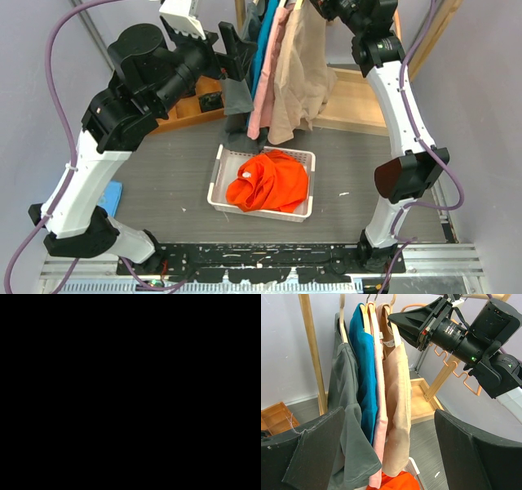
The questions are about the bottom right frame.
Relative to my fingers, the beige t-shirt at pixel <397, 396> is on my right.
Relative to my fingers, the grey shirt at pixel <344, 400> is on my left.
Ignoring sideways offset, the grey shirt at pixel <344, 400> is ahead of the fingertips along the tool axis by 7 cm.
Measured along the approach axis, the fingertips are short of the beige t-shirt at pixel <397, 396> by 10 cm.
